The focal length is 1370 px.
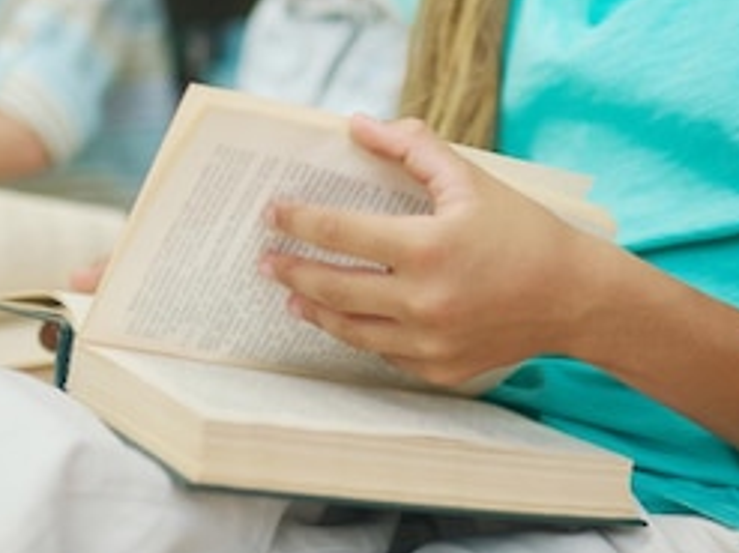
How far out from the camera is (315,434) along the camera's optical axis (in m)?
0.46

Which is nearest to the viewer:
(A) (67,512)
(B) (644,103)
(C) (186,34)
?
(A) (67,512)

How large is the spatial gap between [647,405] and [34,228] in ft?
1.57

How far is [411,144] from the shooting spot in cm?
49

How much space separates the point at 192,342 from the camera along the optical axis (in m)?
0.53

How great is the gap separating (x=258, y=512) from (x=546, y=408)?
190mm

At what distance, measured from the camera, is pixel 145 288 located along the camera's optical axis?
0.52 metres

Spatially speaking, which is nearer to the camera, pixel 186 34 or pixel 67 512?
pixel 67 512

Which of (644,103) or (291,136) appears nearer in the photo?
(291,136)

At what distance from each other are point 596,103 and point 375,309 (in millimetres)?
222

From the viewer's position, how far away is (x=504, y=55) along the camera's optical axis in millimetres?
718

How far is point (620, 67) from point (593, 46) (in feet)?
0.06

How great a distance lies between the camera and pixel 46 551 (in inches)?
16.7

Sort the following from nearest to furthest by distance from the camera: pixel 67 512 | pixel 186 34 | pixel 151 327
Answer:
1. pixel 67 512
2. pixel 151 327
3. pixel 186 34

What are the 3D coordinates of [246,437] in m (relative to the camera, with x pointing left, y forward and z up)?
(0.04, 0.45, -0.05)

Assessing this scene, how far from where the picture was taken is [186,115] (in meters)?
0.46

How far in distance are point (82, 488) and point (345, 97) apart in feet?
2.10

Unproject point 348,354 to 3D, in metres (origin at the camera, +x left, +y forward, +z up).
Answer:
(0.01, 0.56, -0.03)

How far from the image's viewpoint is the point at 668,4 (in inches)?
25.3

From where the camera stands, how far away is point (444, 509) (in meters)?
0.50

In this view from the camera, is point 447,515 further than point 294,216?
Yes

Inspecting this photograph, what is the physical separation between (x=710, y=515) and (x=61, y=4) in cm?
91

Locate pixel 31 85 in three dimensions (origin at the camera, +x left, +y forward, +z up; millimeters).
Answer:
(316, 1260, 179)
